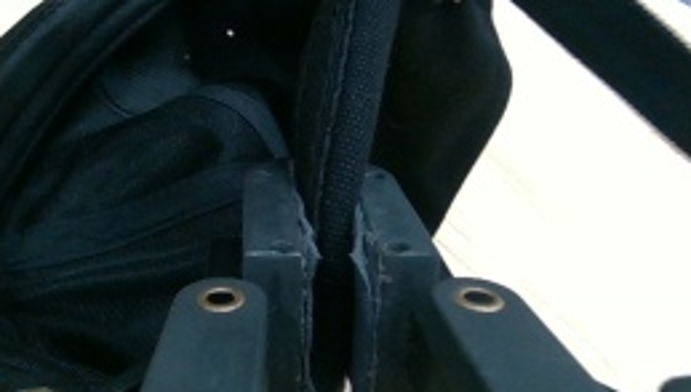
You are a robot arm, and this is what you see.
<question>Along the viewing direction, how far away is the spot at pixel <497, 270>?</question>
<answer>0.226 meters</answer>
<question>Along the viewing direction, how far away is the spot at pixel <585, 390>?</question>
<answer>0.059 meters</answer>
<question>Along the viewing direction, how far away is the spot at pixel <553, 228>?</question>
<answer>0.251 meters</answer>
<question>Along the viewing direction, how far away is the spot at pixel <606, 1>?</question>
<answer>0.111 meters</answer>
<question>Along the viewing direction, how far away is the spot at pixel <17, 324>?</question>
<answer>0.136 meters</answer>
